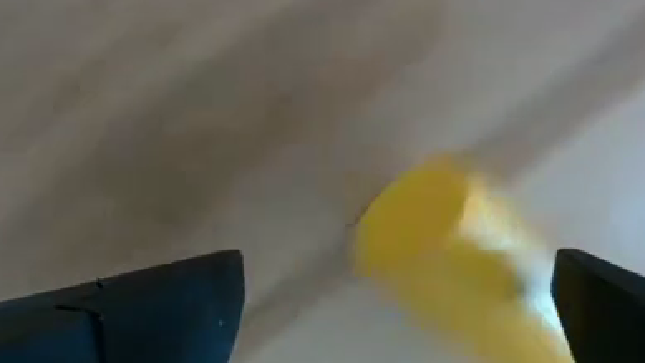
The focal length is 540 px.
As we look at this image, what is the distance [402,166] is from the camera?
0.124m

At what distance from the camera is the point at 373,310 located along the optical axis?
0.137 m

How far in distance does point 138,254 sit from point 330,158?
0.046m

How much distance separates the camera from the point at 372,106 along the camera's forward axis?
0.117 metres

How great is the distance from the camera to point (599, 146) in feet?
0.441

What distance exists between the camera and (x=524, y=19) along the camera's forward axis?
0.118 metres

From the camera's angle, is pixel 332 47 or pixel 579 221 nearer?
pixel 332 47

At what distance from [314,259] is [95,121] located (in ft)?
0.183

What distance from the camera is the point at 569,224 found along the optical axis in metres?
0.141

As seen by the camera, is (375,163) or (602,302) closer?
(602,302)

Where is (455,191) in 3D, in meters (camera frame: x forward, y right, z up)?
(0.120, 0.030, -0.002)

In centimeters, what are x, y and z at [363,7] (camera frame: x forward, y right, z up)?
(10.9, 0.9, 3.5)

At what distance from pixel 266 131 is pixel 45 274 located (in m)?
0.055

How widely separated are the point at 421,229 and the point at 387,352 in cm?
4.2

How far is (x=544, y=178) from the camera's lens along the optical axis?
0.134 m

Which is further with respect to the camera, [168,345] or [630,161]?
[630,161]

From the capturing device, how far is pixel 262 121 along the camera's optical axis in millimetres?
113
